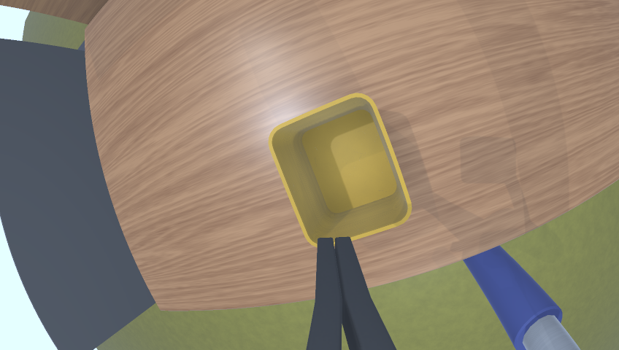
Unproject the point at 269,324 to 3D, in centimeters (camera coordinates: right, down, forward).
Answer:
(-23.7, 89.1, 135.3)

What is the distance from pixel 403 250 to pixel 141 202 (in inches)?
15.41

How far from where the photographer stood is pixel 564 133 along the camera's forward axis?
200 mm

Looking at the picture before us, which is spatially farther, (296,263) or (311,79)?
(296,263)

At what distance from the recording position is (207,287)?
1.141 feet

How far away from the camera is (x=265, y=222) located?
12.01 inches

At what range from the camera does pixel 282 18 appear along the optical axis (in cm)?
26.3

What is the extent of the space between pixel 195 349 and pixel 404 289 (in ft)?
5.481

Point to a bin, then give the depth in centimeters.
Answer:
(341, 170), 27.1 centimeters

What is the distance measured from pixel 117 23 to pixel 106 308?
54.5 cm

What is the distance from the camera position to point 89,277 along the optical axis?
13.45 inches

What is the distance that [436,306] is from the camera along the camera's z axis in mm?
1103

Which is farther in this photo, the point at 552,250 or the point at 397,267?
the point at 552,250

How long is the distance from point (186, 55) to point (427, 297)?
136.0 centimetres

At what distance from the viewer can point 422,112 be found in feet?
0.804

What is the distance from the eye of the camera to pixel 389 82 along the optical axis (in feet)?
0.814

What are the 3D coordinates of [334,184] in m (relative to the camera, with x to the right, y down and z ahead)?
(0.027, 0.010, 0.275)

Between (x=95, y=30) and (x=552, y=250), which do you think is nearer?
(x=95, y=30)
